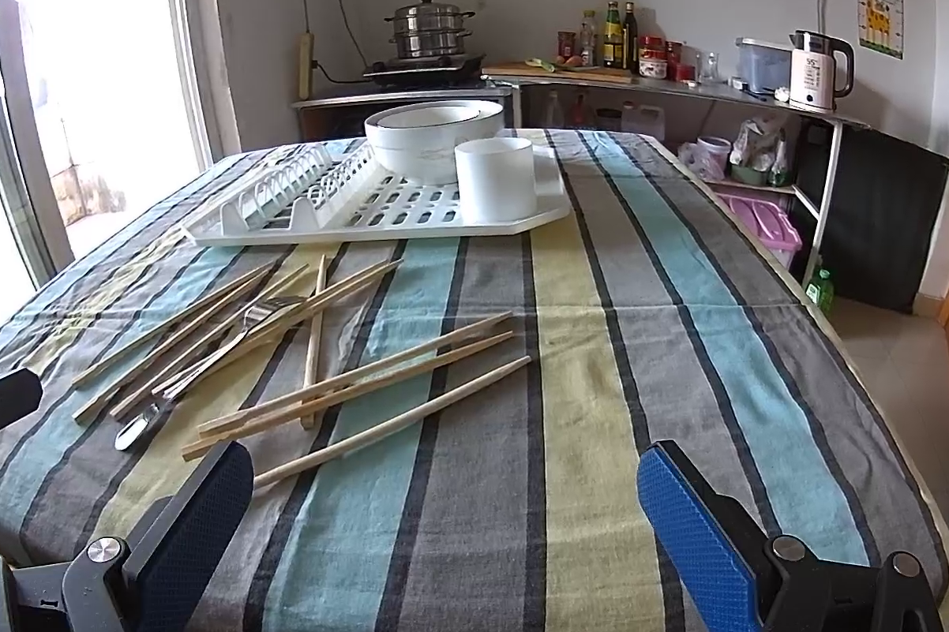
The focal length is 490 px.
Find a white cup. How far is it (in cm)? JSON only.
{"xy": [494, 168], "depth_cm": 37.8}
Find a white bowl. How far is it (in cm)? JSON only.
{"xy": [415, 136], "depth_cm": 45.8}
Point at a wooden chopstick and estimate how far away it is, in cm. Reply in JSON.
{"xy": [267, 421], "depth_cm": 23.1}
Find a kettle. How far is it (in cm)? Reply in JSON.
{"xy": [815, 65], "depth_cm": 91.7}
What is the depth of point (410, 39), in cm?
141.4
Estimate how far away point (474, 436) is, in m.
0.225
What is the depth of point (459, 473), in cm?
20.7
